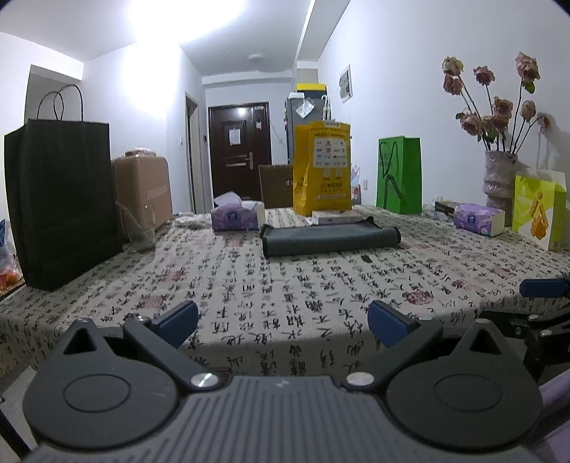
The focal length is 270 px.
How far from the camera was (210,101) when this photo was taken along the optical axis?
14.912 ft

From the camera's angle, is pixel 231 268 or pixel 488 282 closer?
pixel 488 282

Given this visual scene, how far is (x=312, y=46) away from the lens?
116.60 inches

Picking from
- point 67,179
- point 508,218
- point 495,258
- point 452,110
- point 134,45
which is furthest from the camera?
point 134,45

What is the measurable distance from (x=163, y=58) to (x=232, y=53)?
1290 mm

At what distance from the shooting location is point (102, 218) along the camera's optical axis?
50.3 centimetres

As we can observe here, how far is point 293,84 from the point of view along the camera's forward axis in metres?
4.087

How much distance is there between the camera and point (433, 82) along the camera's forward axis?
103.4 centimetres

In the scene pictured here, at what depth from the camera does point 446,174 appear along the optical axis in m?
1.099

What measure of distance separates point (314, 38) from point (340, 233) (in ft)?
10.935

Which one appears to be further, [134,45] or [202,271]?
[134,45]

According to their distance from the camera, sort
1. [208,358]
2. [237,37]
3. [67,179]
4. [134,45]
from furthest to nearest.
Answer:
[237,37] > [134,45] > [67,179] > [208,358]

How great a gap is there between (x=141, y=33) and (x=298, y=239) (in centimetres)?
346.7

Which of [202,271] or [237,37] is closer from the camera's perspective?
[202,271]

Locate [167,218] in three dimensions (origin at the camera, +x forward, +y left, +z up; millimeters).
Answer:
(847, 395, 64)

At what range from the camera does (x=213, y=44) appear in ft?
9.623

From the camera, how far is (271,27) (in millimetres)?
2607

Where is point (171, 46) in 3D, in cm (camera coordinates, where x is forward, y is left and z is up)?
(253.3, 143.6, 245.2)

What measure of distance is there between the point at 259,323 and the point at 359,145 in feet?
7.679

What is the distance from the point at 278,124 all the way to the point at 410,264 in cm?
479.9

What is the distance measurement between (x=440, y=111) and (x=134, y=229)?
4.516 feet

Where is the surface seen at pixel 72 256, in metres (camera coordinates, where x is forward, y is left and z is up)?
(0.411, 0.424, -0.039)

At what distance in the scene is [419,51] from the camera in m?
1.053
